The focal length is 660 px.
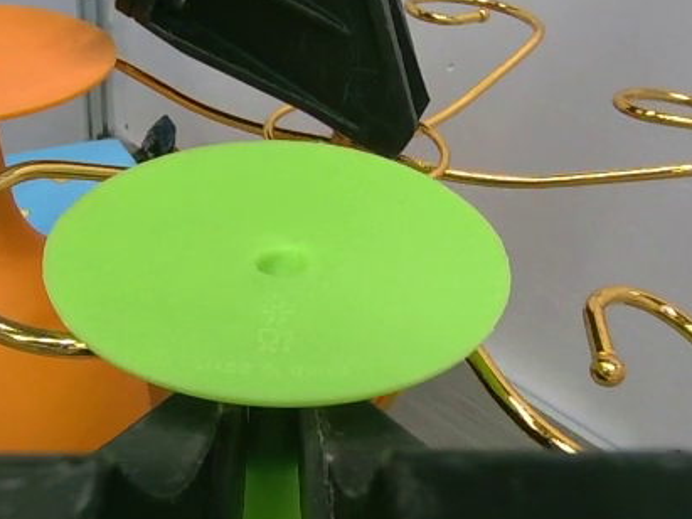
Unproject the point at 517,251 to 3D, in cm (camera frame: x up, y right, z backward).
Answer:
(0.6, 14.2, -56.9)

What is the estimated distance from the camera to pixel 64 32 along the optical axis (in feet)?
0.571

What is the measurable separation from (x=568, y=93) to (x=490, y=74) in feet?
0.202

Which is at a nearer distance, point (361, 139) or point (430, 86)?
point (361, 139)

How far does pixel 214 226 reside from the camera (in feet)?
0.378

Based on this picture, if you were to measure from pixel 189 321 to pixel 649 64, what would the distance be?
445mm

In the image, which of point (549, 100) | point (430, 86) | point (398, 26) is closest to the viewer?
point (398, 26)

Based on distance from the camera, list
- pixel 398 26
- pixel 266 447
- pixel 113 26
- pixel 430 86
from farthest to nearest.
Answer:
pixel 113 26 → pixel 430 86 → pixel 398 26 → pixel 266 447

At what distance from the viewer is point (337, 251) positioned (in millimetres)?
113

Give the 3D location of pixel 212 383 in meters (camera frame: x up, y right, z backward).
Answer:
(-0.016, -0.018, -0.086)

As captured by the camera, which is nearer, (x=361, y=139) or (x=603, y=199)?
(x=361, y=139)

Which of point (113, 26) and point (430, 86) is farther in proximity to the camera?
point (113, 26)

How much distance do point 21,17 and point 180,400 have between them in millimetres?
134

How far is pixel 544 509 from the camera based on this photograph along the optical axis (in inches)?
1.31

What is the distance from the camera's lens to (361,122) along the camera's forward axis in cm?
19.1

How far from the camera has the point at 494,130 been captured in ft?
1.778

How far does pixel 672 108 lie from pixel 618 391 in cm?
23.1

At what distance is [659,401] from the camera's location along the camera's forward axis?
0.539m

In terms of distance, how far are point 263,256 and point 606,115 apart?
1.423 feet

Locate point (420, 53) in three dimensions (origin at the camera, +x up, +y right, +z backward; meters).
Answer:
(0.171, 0.060, -0.558)

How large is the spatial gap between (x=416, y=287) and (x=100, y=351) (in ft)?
0.160

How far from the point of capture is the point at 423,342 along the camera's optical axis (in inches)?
3.76

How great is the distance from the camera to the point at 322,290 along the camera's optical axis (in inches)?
4.10
